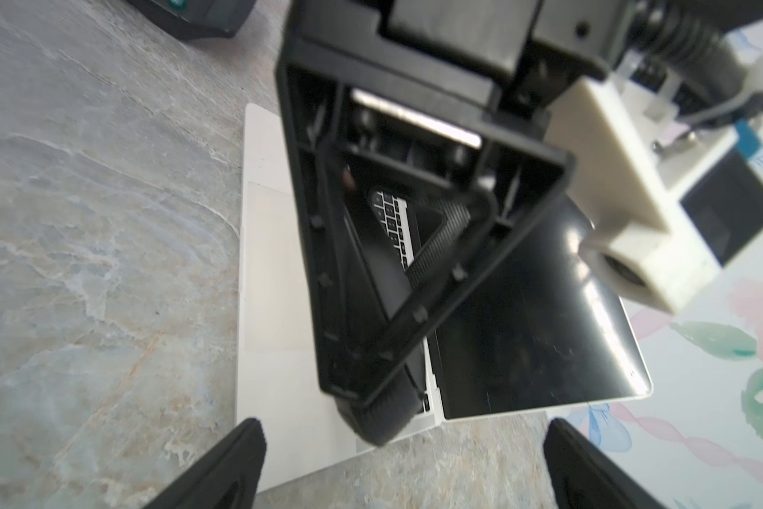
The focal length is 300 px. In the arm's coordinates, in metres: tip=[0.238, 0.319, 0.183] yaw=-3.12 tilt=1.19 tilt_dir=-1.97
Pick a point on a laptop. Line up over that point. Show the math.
Laptop: at (552, 352)
Where the gripper would land: (390, 436)
Gap right in the picture ≈ 0.254 m
Gap up in the picture ≈ 0.085 m
Picture right, in the arm's axes = (cos(yaw), sin(yaw)) = (cos(-3.12), sin(-3.12)) = (-1.000, -0.022)
Picture up, in the arm's axes = (-sin(yaw), cos(yaw)) = (0.022, -1.000)
Move = gap right × picture right + gap up × picture up = 0.254 × (-1.000, -0.022) + 0.085 × (0.022, -1.000) = (-0.252, -0.091) m
New position = tip + move = (0.238, 0.319) + (-0.252, -0.091) = (-0.014, 0.228) m
Distance to move = √((-0.252)² + (-0.091)²) = 0.268 m
Already lined up (within 0.02 m)? 0.268 ≥ 0.02, so no
